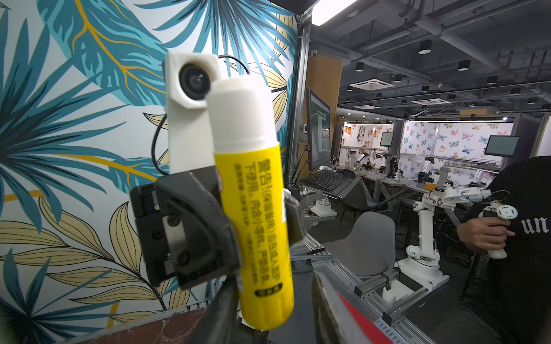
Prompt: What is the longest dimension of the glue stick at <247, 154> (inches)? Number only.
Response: 3.3

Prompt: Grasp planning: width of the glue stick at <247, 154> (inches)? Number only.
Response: 0.8

